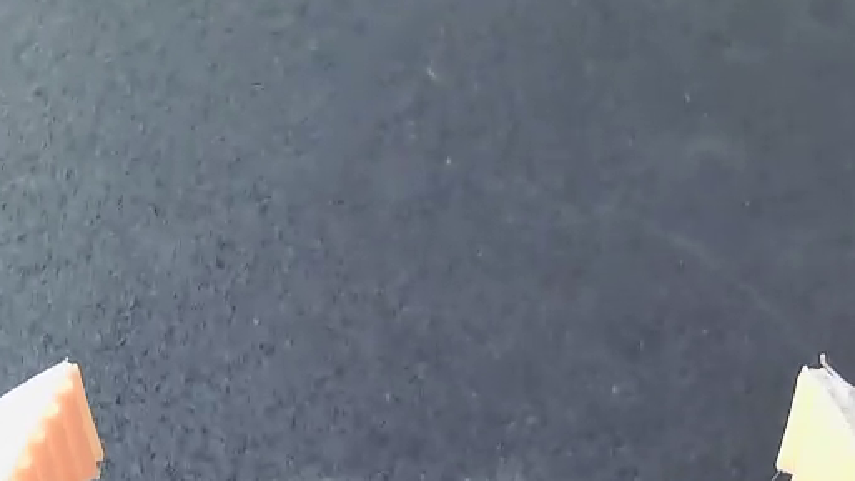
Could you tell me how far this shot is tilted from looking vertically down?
Approximately 28°.
